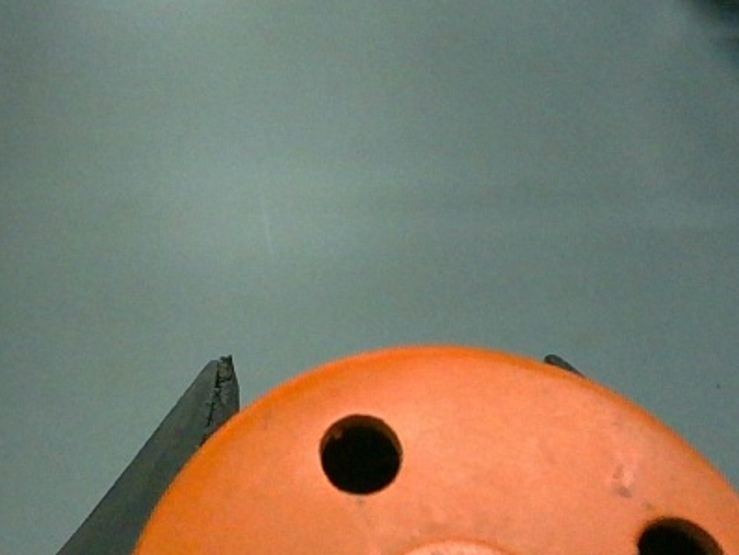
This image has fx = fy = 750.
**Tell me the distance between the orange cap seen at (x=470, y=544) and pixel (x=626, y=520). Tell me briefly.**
Straight line: 0.014 m.

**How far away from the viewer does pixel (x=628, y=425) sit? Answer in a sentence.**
The camera is 0.072 m from pixel (x=628, y=425).

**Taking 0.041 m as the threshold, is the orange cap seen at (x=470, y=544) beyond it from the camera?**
Yes

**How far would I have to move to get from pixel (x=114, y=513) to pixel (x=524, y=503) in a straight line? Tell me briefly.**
~0.041 m

